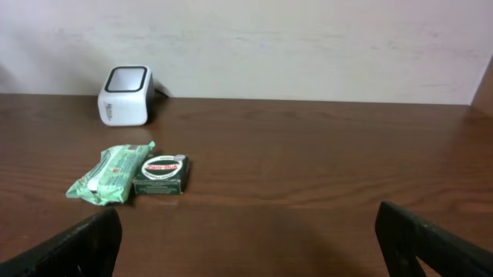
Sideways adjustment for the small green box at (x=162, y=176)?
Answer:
10.9 centimetres left to line up with the small green box at (x=162, y=176).
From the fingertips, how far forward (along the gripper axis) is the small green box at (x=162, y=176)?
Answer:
The small green box at (x=162, y=176) is 20.3 centimetres ahead.
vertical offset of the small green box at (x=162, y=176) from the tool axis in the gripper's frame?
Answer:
The up/down move of the end effector in its own frame that lines it up with the small green box at (x=162, y=176) is 11.1 centimetres down.
